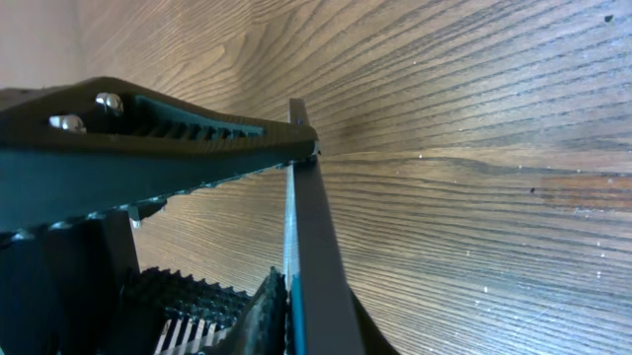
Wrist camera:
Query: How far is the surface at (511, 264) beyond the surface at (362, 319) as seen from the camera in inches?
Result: 4.4
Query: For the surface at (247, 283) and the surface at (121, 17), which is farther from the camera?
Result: surface at (121, 17)
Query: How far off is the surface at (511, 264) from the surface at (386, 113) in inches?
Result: 4.6
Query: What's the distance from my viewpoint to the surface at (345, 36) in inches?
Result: 9.1
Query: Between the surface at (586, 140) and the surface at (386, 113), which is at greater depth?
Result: surface at (386, 113)
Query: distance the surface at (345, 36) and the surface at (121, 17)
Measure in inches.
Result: 17.0
